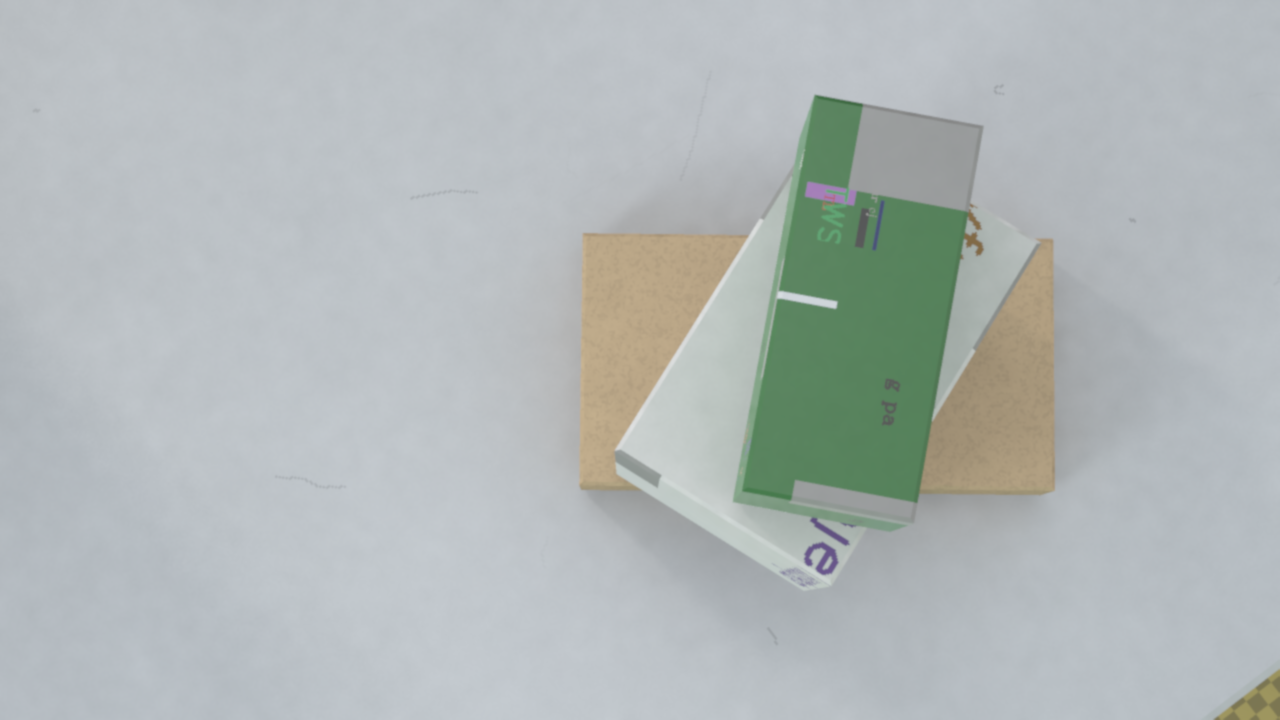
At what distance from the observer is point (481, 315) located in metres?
0.545

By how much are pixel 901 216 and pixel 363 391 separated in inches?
6.74

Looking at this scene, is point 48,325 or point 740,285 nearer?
point 740,285

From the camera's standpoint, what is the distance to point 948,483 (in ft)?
1.709

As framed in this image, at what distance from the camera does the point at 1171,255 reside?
0.547 m

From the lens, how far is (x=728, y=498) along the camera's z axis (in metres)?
0.447

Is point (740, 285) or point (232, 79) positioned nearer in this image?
point (740, 285)

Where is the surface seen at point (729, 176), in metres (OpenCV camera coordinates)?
(0.020, -0.042, 0.548)

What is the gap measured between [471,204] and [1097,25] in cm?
14.8

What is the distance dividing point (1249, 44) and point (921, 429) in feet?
0.621

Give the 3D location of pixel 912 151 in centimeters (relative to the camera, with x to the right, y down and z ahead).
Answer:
(4.7, -3.6, 41.4)

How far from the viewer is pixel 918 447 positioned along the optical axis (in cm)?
40.8

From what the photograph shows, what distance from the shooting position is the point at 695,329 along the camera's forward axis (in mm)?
451

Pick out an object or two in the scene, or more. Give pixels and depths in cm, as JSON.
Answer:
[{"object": "box", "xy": [858, 315], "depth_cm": 41.1}]

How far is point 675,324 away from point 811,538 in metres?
0.091

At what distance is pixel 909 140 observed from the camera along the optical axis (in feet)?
1.358

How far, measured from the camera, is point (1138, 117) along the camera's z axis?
550 mm
